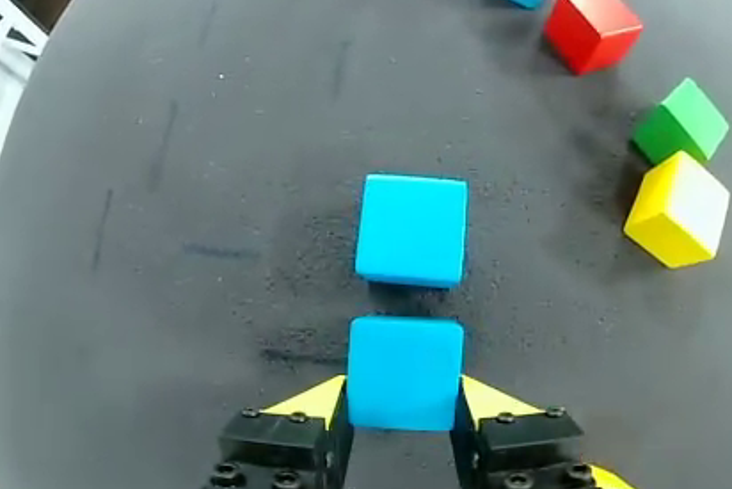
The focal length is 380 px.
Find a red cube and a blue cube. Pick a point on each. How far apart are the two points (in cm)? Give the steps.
Red cube: pixel (590, 31), depth ≈ 12.6 cm
Blue cube: pixel (413, 217), depth ≈ 10.9 cm
Difference in the image plane ≈ 11.2 cm
Depth difference = 12.6 − 10.9 = 1.7 cm
Total distance = √(difference in the image plane² + depth difference²) = √(11.2² + 1.7²) = 11.3 cm
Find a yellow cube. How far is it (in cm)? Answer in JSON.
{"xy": [677, 214], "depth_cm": 10.5}
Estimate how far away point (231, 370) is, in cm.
12.9
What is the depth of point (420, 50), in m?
0.15
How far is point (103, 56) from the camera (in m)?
0.17
